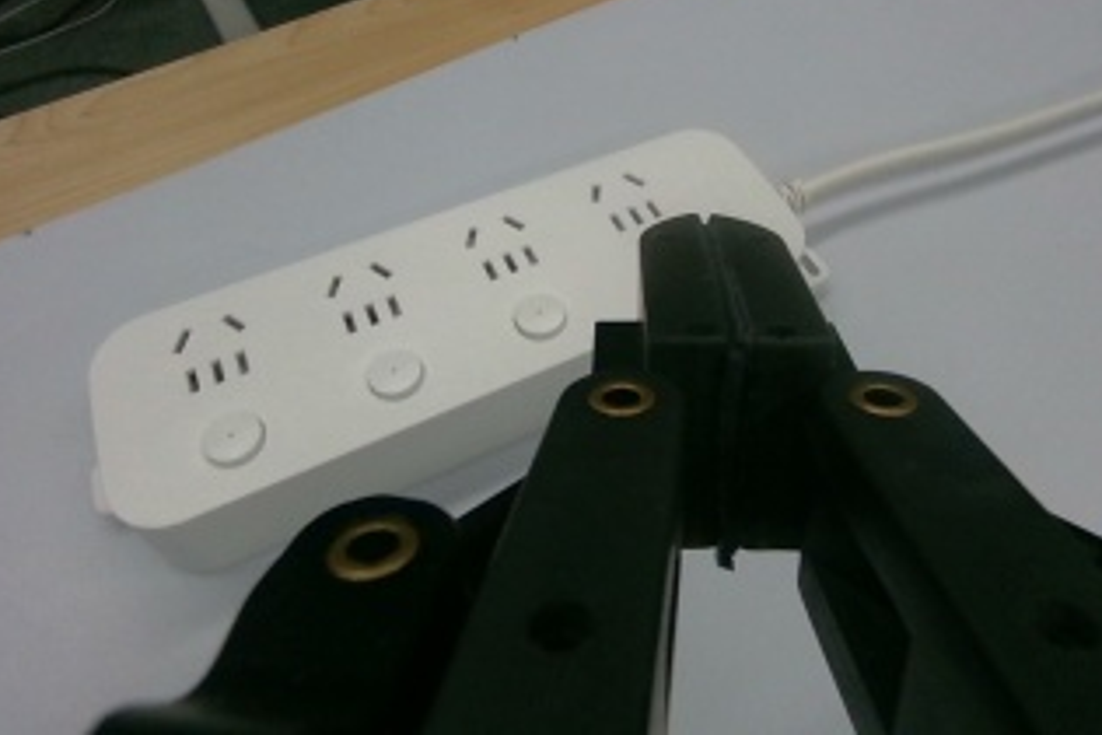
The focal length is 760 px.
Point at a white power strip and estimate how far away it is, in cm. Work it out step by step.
Position in the image: (292, 393)
Edges: (97, 478), (773, 191)
Size in the image = √((773 − 97)² + (478 − 191)²) = 734 px
Physical size ≈ 20.1 cm
Depth = focal length × physical size ÷ size in the image = 760 × 20.1 ÷ 734 = 20.8 cm
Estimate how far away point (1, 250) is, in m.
0.26
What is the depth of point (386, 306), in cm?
21.5
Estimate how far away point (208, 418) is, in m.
0.19
